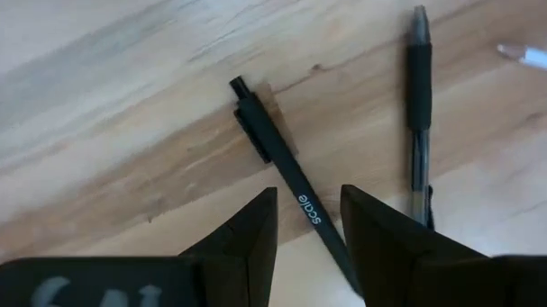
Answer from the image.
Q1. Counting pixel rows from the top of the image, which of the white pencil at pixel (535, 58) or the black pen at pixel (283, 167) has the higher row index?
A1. the black pen

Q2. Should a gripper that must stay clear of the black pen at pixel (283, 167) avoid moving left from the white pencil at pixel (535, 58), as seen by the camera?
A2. yes

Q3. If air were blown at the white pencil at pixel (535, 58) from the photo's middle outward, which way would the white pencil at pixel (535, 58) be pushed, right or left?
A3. right

